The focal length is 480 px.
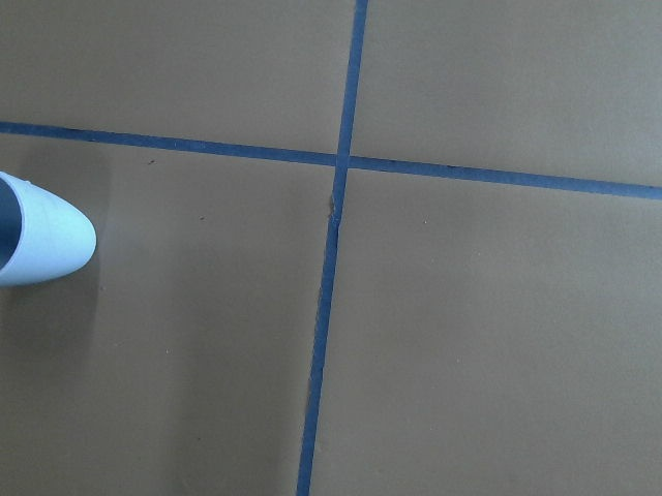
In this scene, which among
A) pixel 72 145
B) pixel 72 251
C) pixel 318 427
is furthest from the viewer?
pixel 72 145

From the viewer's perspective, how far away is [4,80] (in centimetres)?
41.2

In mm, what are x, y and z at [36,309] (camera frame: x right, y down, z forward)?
(-245, 52, 396)

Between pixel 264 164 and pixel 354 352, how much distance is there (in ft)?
0.56

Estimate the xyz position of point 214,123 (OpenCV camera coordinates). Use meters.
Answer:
(-0.098, -0.103, 0.401)

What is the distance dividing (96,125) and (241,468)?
308 millimetres

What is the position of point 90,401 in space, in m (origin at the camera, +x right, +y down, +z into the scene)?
(-0.196, 0.126, 0.388)

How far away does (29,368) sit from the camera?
0.39 metres

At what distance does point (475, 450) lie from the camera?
372 millimetres

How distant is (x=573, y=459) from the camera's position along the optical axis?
0.37 meters

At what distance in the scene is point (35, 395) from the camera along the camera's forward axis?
0.39 m

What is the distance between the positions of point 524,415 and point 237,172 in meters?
0.30

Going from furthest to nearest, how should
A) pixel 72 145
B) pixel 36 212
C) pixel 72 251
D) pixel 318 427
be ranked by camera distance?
pixel 72 145 > pixel 318 427 > pixel 72 251 > pixel 36 212

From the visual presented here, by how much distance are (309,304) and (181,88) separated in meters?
0.21

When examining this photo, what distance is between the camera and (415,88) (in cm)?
39.6

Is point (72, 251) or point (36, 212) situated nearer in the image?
point (36, 212)

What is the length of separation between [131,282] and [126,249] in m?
0.03

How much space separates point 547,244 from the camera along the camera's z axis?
1.251 ft

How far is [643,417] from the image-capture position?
368 millimetres

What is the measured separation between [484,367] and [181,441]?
248 mm

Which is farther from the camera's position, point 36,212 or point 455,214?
point 455,214

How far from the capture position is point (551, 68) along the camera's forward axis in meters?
0.39

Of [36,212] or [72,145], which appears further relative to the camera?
[72,145]
